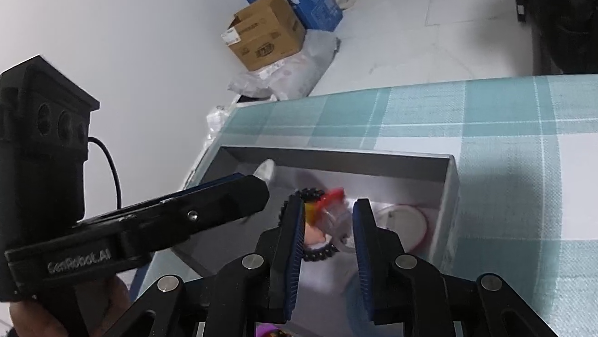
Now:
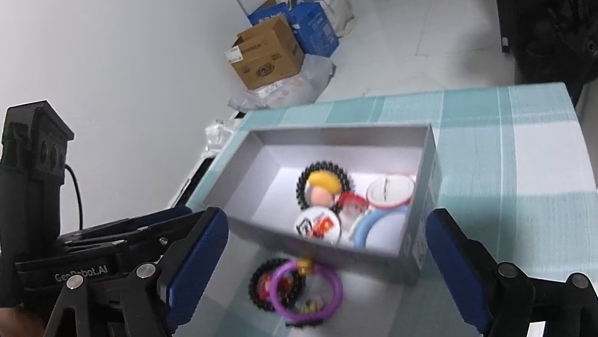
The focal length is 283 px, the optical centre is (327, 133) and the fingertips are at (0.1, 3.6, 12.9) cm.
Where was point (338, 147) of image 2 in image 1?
[328, 172]
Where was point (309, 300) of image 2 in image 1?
out of view
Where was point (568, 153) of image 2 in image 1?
out of view
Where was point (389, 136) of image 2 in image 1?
[398, 165]
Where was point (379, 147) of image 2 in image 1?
[385, 176]
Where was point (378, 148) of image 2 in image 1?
[384, 177]
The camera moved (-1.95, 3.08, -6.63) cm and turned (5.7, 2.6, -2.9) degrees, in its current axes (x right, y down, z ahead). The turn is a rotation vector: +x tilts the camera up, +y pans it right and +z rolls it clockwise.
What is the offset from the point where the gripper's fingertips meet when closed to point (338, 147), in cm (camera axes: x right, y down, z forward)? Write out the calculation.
Match in image 1: (328, 172)
Lens distortion: small
Corrected for the turn = (328, 172) rotated by (-5.7, -2.6, 2.9) degrees = (312, 201)
Parallax in y = 201 - 147 = 54 px
Pixels from centre = 201 - 133 = 68 px
Depth = (focal length * move down - pixels from centre * move ahead) / parallax = (283 * 3.08 - 68 * (-6.63)) / 54 = (871.64 - (-450.84)) / 54 = 1322.48 / 54 = 24.5 cm
Right of the camera = (x - centre x) * depth / focal length = (338 - 327) * 24.5 / 283 = 1.0 cm
Down from the camera = (y - centre y) * depth / focal length = (147 - 133) * 24.5 / 283 = 1.2 cm
Offset = (right, down, depth) - fingertips = (1.0, 1.2, 24.5) - (0.1, 3.6, 12.9) = (0.9, -2.4, 11.6) cm
Between the fingers? no
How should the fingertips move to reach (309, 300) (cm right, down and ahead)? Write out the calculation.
Match in image 1: out of view, so can't triangulate
Depth by eye: about 19.0 cm
Right of the camera: about -1.4 cm
Down from the camera: about 12.8 cm
Offset = (right, down, depth) - fingertips = (-1.4, 12.8, 19.0) - (0.1, 3.6, 12.9) = (-1.5, 9.2, 6.1) cm
Between the fingers? no
